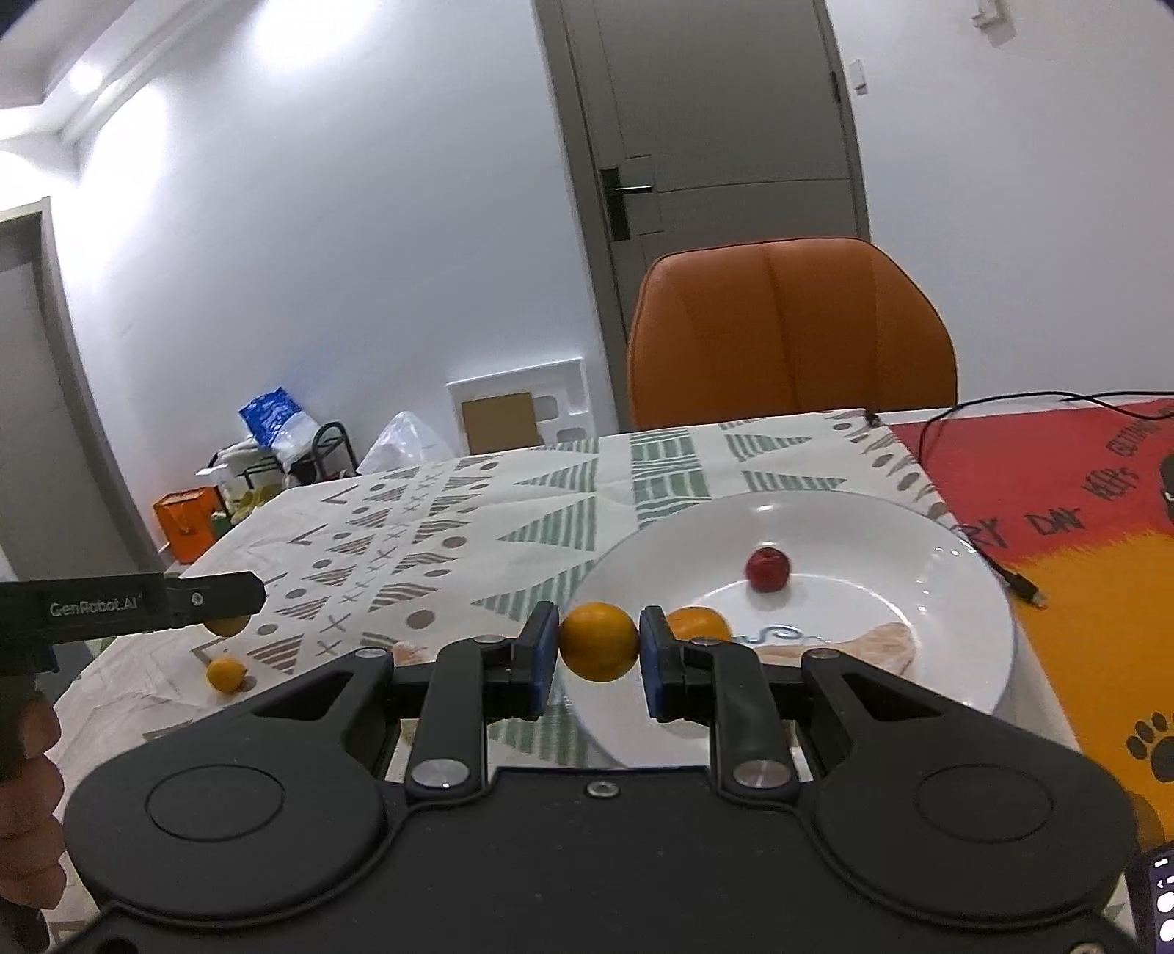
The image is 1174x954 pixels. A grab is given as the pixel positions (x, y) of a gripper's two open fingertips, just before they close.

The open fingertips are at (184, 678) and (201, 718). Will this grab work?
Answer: No

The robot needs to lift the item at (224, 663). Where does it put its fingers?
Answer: [[222, 655], [238, 696]]

